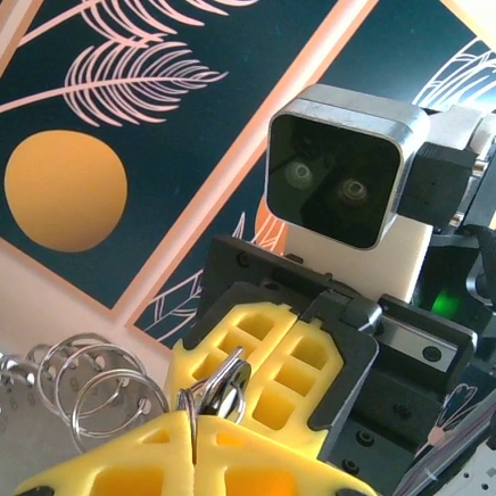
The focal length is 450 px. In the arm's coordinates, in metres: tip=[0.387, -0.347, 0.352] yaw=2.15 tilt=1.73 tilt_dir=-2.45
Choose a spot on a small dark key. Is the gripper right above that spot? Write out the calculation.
Small dark key: pixel (223, 388)
Spot straight below the gripper: below the picture
Offset right in the picture ≈ 0.006 m
Offset up in the picture ≈ 0.018 m
Picture right, in the arm's axes = (cos(yaw), sin(yaw)) = (cos(2.15), sin(2.15)) = (-0.547, 0.837)
Picture up, in the arm's axes = (-sin(yaw), cos(yaw)) = (-0.837, -0.547)
Move = offset right · picture right + offset up · picture up = 0.006 · (-0.547, 0.837) + 0.018 · (-0.837, -0.547) = (-0.018, -0.005) m
Target = tip + move = (0.387, -0.347) + (-0.018, -0.005) = (0.369, -0.352) m
Length of the move = √((-0.018)² + (-0.005)²) = 0.019 m
Lined up (within 0.02 m)? 0.019 < 0.02, so yes
